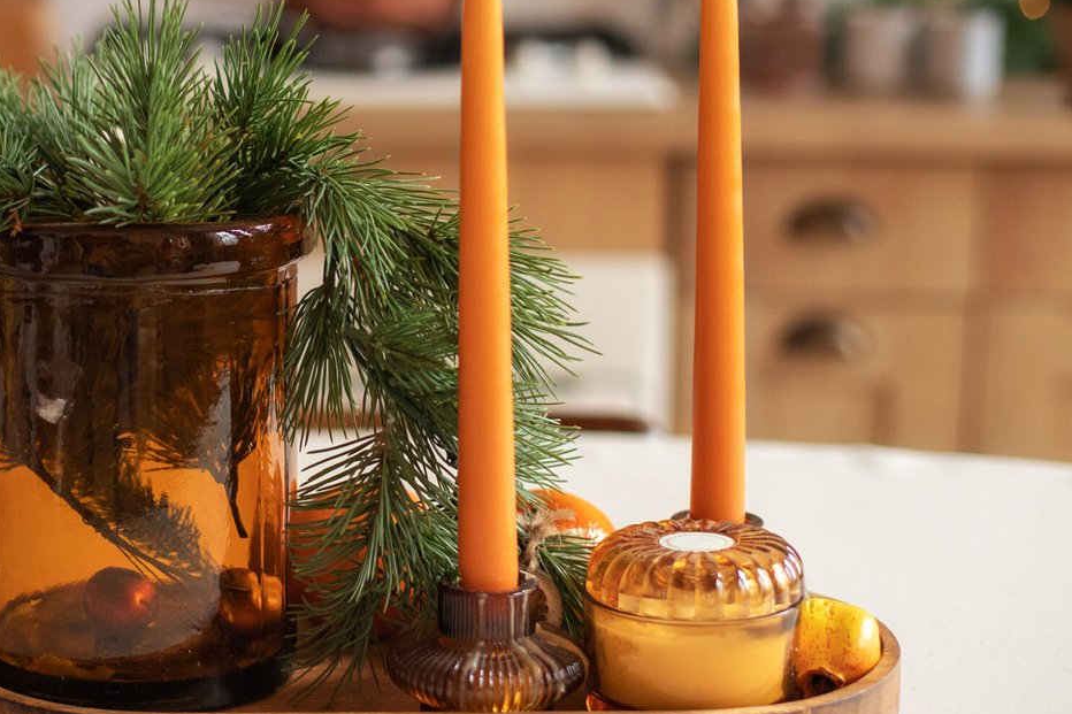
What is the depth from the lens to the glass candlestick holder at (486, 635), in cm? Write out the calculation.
Opposite edges: (387, 657), (584, 657)
Physical size across the line of sight ≈ 6.1 cm
Apparent size = 584 − 387 = 197 px
Focal length ≈ 1820 px
Depth = focal length × physical size ÷ apparent size = 1820 × 6.1 ÷ 197 = 56.4 cm
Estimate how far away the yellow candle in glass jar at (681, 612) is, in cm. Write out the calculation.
Opposite edges: (586, 599), (805, 599)
Physical size across the line of sight ≈ 6.8 cm
Apparent size = 805 − 586 = 219 px
Depth = focal length × physical size ÷ apparent size = 1820 × 6.8 ÷ 219 = 56.5 cm
